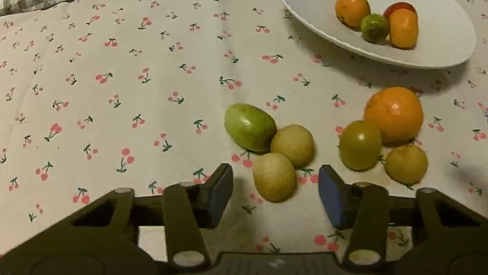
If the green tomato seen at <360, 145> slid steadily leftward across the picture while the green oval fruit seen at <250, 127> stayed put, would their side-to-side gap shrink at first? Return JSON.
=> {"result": "yes"}
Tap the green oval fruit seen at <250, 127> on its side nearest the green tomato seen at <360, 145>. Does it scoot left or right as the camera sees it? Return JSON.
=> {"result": "left"}
